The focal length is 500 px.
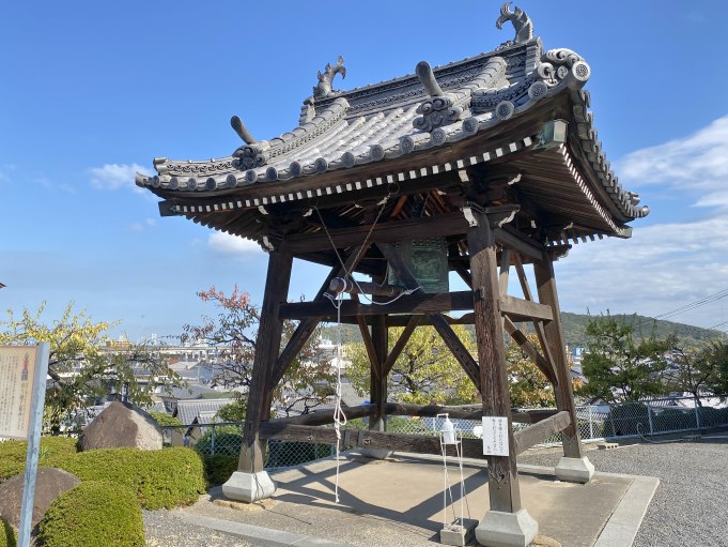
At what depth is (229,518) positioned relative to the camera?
19.0 feet

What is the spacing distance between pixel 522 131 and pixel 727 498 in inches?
227

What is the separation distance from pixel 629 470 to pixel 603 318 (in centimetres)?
785

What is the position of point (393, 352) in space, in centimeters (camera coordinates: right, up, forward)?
(53, -141, 885)

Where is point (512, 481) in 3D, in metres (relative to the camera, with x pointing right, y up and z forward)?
(1.46, -2.04, 4.88)

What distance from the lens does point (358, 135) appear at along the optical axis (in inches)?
277

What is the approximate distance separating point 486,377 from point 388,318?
4416 mm

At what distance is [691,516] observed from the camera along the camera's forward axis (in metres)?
5.66

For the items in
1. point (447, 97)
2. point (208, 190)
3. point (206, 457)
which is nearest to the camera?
point (447, 97)

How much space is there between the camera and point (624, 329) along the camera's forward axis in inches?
587

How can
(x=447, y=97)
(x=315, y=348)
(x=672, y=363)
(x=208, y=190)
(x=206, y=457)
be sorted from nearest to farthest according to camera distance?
(x=447, y=97) → (x=208, y=190) → (x=206, y=457) → (x=315, y=348) → (x=672, y=363)

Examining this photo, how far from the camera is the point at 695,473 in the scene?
8104 mm

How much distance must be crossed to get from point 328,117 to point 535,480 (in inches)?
251

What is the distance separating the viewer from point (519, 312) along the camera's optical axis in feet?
19.2

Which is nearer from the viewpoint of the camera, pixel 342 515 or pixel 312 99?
pixel 342 515

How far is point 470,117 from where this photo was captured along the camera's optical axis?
453cm

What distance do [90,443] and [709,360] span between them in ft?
59.1

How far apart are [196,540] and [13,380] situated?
2.38 metres

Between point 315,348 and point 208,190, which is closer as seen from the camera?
point 208,190

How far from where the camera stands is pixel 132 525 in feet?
15.1

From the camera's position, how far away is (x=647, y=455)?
10.2 meters

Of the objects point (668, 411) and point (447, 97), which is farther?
point (668, 411)

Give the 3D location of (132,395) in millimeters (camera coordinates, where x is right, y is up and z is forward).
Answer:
(-4991, -2621, 10739)
